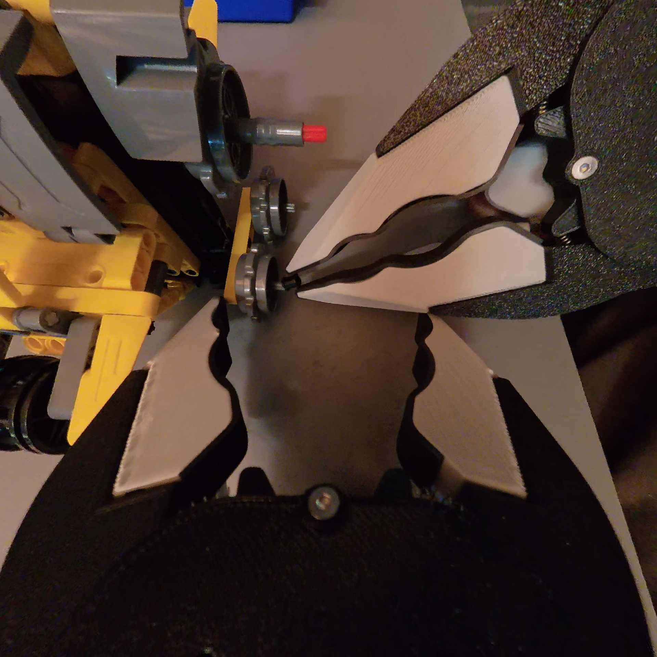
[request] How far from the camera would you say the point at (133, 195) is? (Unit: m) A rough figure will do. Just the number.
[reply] 0.09
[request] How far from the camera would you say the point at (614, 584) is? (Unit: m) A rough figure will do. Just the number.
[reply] 0.05
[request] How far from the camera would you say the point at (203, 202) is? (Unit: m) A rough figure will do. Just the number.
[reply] 0.11
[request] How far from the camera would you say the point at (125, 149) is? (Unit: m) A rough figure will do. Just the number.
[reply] 0.07
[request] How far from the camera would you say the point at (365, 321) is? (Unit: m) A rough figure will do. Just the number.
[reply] 0.16
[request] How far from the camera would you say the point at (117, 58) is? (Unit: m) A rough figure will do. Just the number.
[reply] 0.06
